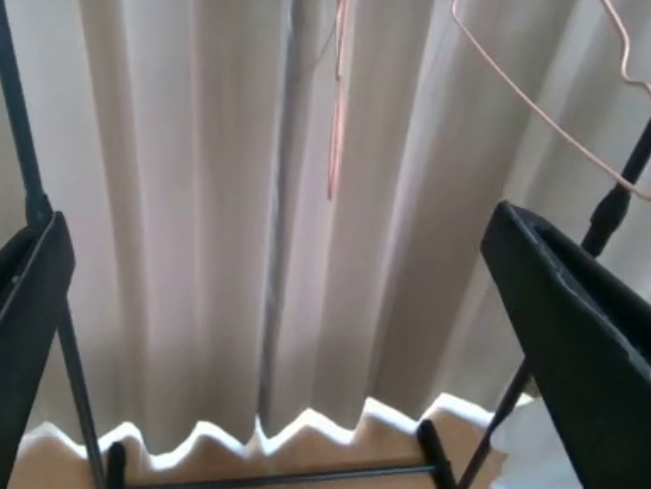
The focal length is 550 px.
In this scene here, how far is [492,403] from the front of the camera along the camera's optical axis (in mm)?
1478

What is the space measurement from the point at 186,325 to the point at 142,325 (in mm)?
112

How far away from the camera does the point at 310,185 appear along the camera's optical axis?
0.892m

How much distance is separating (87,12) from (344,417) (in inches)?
41.62

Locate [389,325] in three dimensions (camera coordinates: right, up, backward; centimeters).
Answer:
(13.9, -18.4, -128.0)

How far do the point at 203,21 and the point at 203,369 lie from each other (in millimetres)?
760

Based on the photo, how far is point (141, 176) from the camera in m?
0.803

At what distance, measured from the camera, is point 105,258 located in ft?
3.028

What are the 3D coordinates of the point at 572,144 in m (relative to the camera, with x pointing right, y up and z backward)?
(0.417, 0.171, -1.021)

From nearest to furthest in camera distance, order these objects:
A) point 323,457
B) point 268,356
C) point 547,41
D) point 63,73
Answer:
point 63,73 → point 547,41 → point 268,356 → point 323,457

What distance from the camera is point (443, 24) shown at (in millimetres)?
774

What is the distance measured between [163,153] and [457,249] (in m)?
0.585

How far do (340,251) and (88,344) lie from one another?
1.753 feet

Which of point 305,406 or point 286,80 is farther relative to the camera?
point 305,406

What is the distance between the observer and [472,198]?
3.349 ft

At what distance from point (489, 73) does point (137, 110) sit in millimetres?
528

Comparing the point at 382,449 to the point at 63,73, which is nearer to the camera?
the point at 63,73

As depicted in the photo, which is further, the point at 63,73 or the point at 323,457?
the point at 323,457

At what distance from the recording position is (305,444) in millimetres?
1378

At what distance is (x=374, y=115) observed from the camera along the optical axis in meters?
0.867

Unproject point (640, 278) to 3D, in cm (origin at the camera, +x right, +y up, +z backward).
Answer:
(63.4, -7.0, -123.0)

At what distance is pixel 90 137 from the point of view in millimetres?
773

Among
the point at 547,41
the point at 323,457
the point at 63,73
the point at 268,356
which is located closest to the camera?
the point at 63,73
